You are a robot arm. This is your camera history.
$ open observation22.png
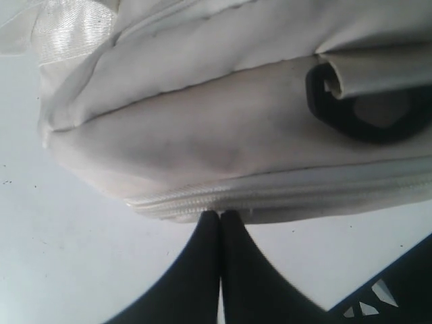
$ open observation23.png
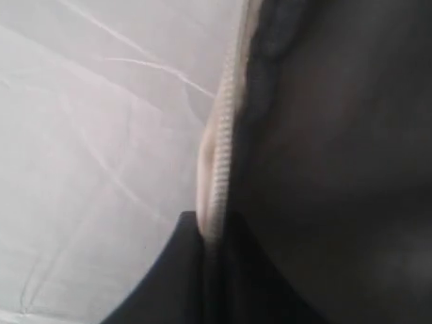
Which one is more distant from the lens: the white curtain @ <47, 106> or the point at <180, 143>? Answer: The point at <180, 143>.
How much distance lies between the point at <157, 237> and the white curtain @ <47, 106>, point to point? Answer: 20.4 cm.
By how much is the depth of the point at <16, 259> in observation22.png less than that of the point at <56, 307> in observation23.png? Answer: 22.2 cm.
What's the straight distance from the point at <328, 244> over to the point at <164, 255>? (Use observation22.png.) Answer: 15.3 cm.
